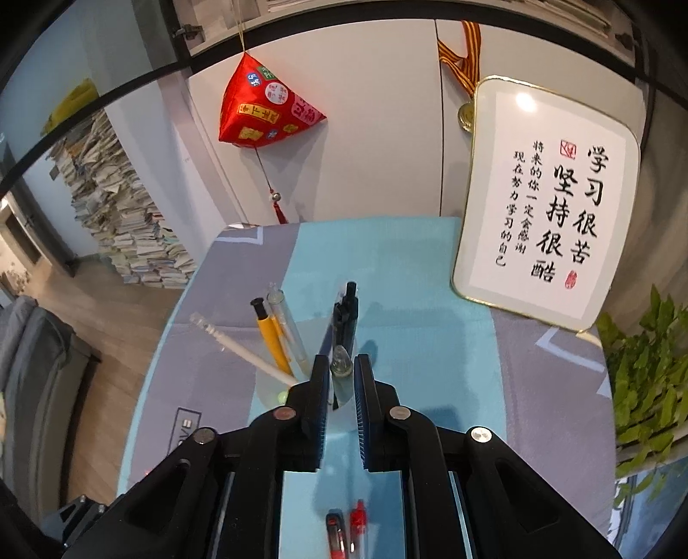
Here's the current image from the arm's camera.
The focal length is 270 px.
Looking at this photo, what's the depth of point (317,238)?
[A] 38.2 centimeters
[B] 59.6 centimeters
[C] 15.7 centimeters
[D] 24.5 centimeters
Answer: [A]
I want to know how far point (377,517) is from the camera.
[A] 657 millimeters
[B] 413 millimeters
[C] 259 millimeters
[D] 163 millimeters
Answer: [D]
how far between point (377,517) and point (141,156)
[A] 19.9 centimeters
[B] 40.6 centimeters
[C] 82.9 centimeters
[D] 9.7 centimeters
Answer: [C]
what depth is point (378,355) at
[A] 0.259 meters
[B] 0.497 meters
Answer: [A]
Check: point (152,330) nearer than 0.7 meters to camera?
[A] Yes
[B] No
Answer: [B]
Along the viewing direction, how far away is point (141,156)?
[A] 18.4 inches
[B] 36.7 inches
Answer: [A]
